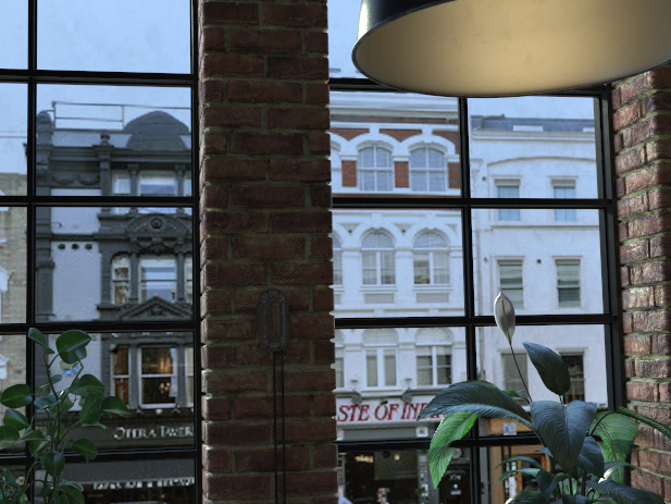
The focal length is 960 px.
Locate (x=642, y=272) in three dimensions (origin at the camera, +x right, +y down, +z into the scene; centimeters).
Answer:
(85, 6, 268)

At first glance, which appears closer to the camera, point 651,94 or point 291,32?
point 291,32

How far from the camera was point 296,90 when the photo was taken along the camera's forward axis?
2433mm

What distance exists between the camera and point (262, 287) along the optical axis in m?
2.37

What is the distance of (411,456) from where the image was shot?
2.68 meters

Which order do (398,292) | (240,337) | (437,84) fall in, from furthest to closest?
(398,292) → (240,337) → (437,84)

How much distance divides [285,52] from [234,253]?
53cm

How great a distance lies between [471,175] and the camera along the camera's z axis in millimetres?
2804

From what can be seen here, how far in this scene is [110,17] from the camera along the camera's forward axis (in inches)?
105

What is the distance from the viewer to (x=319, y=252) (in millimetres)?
2396

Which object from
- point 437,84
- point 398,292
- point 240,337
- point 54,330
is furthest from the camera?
point 398,292

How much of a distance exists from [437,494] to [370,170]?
94 cm

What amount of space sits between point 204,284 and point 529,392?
102 cm

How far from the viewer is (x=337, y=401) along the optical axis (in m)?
2.66

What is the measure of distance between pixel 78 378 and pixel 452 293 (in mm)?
1063

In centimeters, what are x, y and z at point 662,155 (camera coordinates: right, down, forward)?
(88, -26, 260)

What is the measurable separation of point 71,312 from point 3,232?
0.28 meters

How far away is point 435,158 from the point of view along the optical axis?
9.15ft

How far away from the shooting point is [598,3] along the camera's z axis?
65.4 inches

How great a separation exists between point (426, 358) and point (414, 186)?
49 cm

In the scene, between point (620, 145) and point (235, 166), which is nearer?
point (235, 166)

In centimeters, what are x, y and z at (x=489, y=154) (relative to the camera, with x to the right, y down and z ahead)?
(45, -29, 282)

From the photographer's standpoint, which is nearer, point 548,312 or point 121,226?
point 121,226
